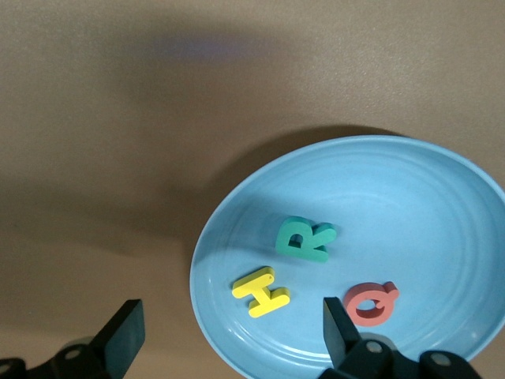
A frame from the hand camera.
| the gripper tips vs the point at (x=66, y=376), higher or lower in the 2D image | higher |
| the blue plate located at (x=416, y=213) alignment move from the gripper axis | 4 inches to the right and 2 inches up |
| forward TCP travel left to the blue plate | 1 inch |
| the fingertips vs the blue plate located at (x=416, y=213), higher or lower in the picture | lower |
